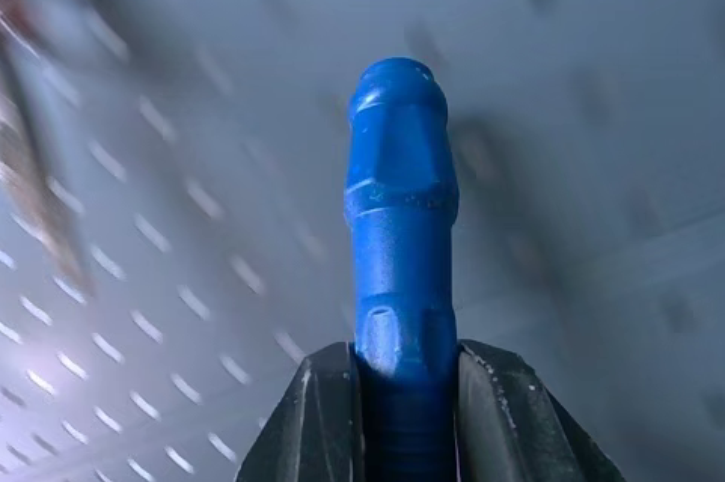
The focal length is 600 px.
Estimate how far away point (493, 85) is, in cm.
12.5
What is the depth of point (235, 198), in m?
0.17
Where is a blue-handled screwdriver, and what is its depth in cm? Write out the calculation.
Location: (401, 250)
Edge pixels: (356, 354), (457, 351)
Apparent size = sqrt((457 - 356)^2 + (354 - 351)^2) = 101 px
Actual size ≈ 1.6 cm
Depth = focal length * actual size / apparent size = 600 * 1.6 / 101 = 9.5 cm
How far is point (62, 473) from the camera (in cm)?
26.8
